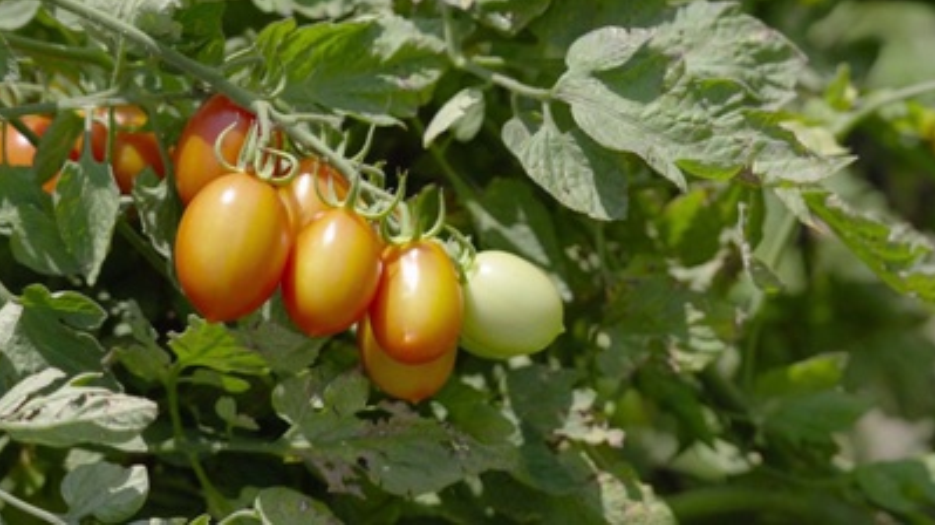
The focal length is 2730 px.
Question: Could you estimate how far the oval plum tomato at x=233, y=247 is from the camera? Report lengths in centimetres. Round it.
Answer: 74 centimetres

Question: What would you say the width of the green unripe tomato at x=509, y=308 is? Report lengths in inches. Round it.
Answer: 1 inch

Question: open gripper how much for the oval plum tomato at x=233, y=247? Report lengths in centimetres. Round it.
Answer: 3 centimetres

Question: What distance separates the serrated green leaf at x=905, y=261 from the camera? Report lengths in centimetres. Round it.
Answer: 83 centimetres

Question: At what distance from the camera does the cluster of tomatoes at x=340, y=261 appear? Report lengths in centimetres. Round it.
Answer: 74 centimetres

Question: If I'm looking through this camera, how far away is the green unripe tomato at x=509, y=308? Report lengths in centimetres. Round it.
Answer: 77 centimetres

